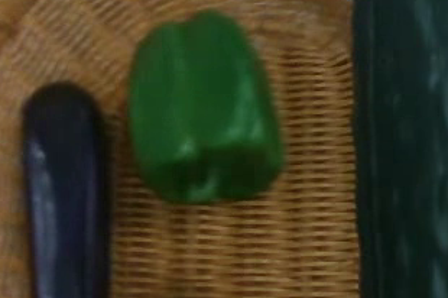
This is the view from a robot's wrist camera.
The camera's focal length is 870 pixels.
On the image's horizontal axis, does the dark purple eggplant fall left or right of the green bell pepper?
left
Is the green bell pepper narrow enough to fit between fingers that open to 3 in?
yes
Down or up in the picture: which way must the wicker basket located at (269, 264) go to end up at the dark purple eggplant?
up
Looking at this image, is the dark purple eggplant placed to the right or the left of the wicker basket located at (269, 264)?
left
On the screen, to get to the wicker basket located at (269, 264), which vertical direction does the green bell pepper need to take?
down
